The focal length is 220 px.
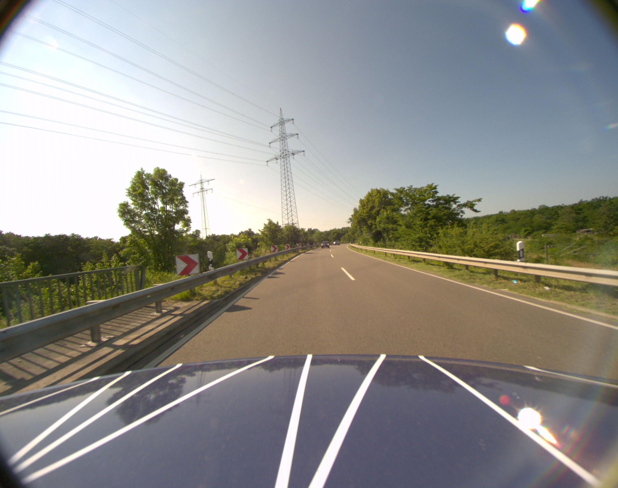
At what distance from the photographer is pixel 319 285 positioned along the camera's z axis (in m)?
8.20

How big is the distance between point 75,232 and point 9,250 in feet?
47.7

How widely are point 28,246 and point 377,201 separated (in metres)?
99.8

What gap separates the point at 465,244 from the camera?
13.9 meters

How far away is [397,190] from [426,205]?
346cm

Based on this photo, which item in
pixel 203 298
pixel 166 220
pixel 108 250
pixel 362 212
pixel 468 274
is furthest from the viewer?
pixel 108 250

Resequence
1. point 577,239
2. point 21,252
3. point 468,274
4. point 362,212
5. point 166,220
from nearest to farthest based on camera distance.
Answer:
point 468,274, point 166,220, point 362,212, point 577,239, point 21,252

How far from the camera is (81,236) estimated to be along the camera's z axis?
7448 centimetres

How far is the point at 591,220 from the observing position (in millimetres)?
66767

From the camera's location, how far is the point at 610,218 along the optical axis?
63.9 metres

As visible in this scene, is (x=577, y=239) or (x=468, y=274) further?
(x=577, y=239)

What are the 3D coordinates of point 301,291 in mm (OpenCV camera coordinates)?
(-311, 1530, 7334)

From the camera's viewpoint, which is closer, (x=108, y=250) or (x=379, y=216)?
(x=379, y=216)

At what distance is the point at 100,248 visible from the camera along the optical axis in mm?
78359

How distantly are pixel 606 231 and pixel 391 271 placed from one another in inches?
3914

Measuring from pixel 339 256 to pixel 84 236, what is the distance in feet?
321

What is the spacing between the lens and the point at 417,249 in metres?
17.7

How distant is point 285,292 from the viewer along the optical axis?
7.22m

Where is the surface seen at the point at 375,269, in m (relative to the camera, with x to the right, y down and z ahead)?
(3.45, 1.23, 11.49)

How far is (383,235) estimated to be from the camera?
33624mm

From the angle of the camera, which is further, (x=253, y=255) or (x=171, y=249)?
(x=253, y=255)

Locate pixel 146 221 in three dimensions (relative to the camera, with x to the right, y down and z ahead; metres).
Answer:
(-9.71, -1.50, 12.90)

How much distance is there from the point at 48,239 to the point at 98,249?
12057mm
